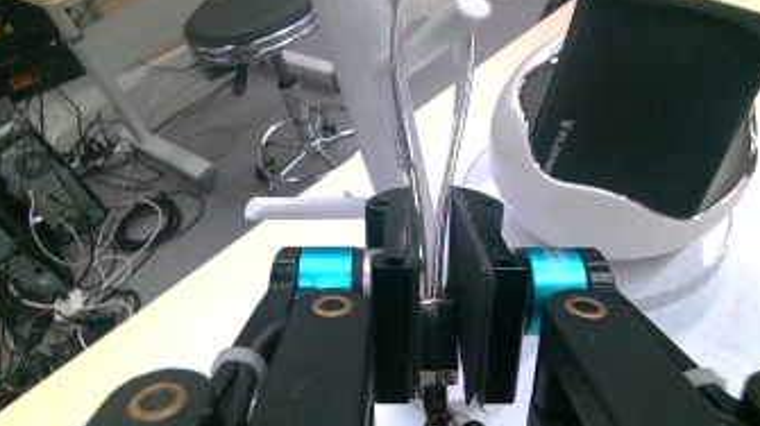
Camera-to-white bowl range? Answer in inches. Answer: 9.4 inches
